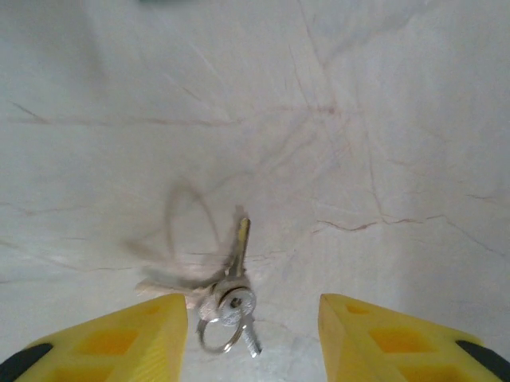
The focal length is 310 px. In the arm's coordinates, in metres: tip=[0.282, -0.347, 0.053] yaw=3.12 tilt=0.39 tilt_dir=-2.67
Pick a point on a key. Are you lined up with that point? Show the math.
Key: at (241, 247)
Going straight down, the gripper lands at: (224, 261)
Offset right in the image ≈ 0.007 m
Offset up in the image ≈ 0.004 m
Image right, in the arm's axes = (cos(yaw), sin(yaw)) = (cos(3.12), sin(3.12)) = (-1.000, 0.022)
Image up, in the arm's axes = (-sin(yaw), cos(yaw)) = (-0.022, -1.000)
Move = offset right × image right + offset up × image up = 0.007 × (-1.000, 0.022) + 0.004 × (-0.022, -1.000) = (-0.007, -0.004) m
New position = tip + move = (0.282, -0.347) + (-0.007, -0.004) = (0.275, -0.351) m
Length of the move = √((-0.007)² + (-0.004)²) = 0.008 m
Lined up (within 0.02 m)? 0.008 < 0.02, so yes
